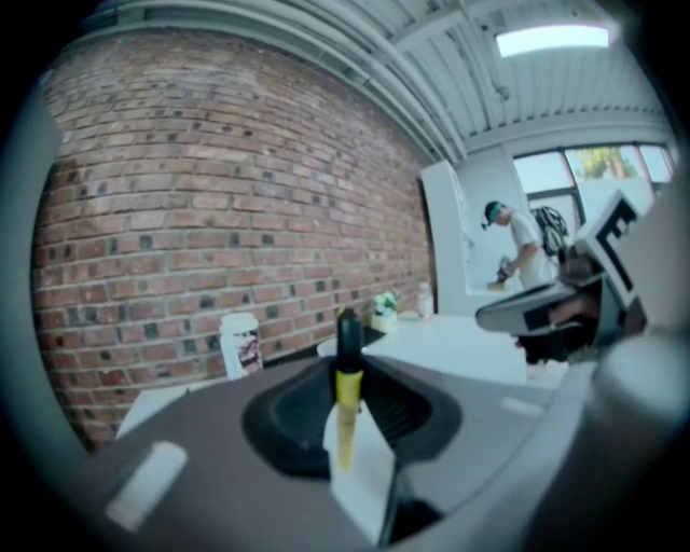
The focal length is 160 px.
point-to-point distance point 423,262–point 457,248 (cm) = 30
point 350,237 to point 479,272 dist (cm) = 214
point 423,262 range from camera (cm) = 124
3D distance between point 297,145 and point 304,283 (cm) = 57
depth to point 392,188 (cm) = 100
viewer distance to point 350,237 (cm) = 72
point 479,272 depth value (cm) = 187
